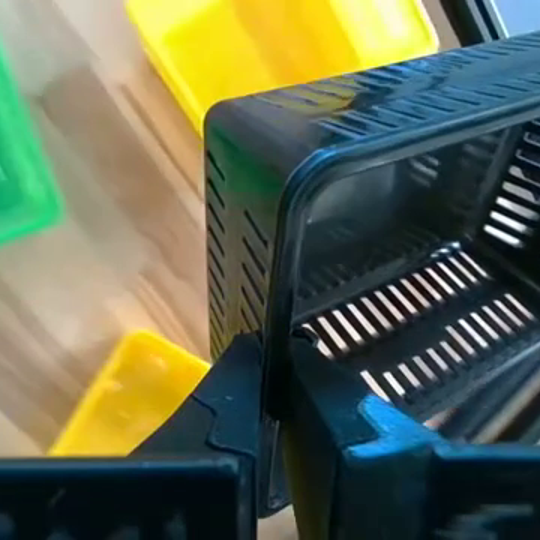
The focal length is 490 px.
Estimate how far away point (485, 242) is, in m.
0.200
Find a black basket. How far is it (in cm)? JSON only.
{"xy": [444, 186], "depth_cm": 18.2}
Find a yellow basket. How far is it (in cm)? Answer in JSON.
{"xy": [152, 374], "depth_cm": 31.6}
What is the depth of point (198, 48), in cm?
30.3
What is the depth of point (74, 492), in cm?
3.5
